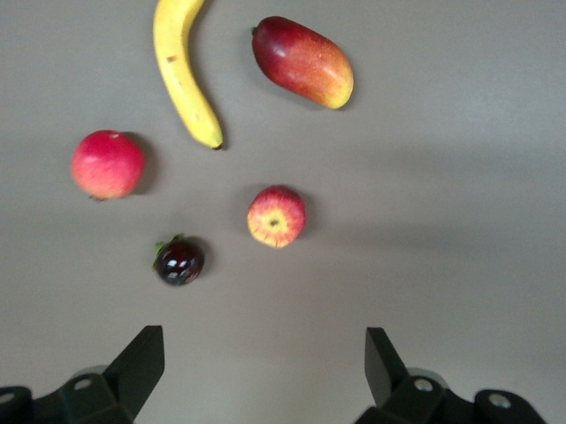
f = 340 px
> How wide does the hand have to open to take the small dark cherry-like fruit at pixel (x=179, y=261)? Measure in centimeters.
5.9 centimeters
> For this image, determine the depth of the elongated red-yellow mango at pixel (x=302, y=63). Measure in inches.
13.6 inches
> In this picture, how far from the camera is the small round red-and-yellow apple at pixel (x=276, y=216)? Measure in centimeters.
38.0 centimeters
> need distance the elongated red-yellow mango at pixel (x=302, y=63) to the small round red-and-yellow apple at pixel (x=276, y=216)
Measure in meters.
0.162 meters
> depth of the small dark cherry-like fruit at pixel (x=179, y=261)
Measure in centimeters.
41.9 centimeters
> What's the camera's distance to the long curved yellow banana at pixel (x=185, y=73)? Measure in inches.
14.8 inches
